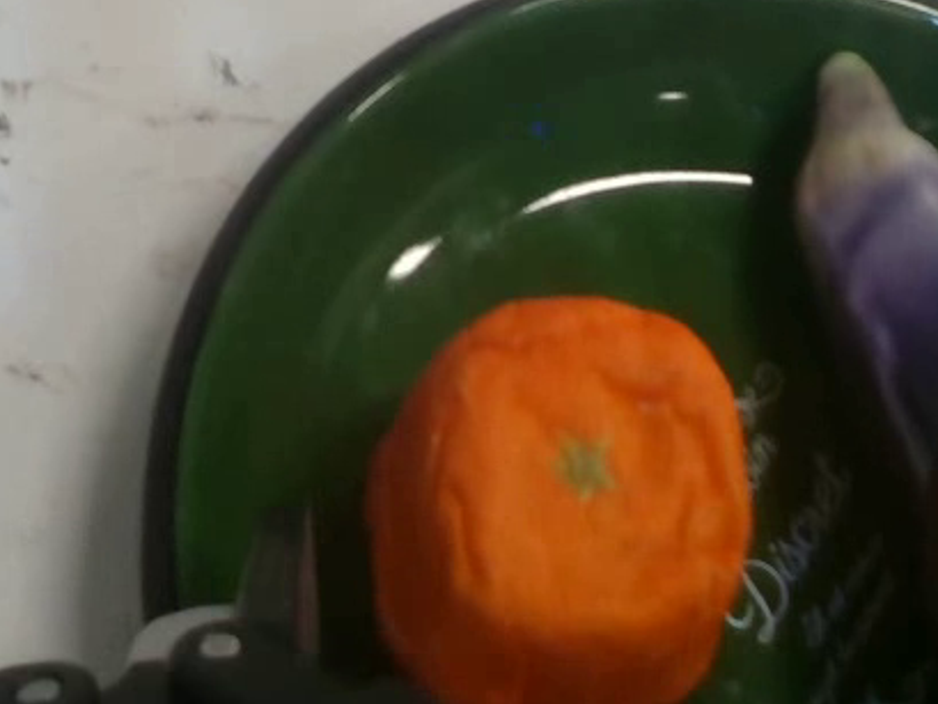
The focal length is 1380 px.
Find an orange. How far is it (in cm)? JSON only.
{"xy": [565, 505], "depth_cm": 19.7}
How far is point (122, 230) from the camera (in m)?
0.260
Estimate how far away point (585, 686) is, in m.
0.203
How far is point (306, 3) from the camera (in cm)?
28.8
